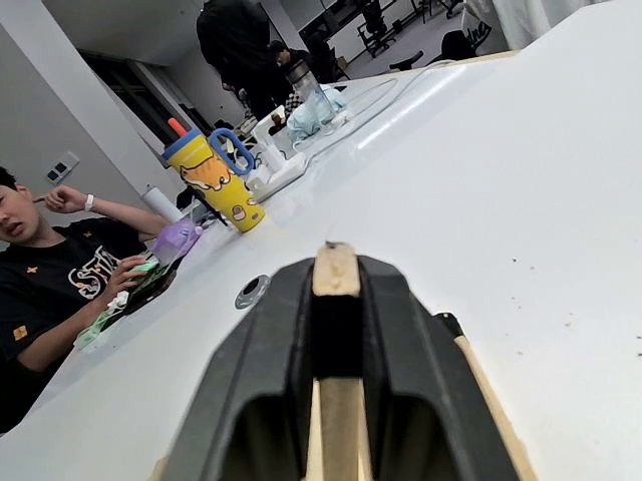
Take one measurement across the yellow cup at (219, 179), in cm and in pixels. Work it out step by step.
Physical span ≈ 7.3 cm
Edges: (203, 194), (231, 169)
Span in the image = √((231 - 203)² + (194 - 169)²) = 38 px
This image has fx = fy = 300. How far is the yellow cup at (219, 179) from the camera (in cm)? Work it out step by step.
Depth = focal length · physical span / span in the image = 300 · 7.3 / 38 = 57.6 cm
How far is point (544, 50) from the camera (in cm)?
41.6
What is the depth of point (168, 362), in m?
0.41
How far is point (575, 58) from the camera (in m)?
0.35
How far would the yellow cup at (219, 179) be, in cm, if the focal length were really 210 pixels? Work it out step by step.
Depth = focal length · physical span / span in the image = 210 · 7.3 / 38 = 40.3 cm
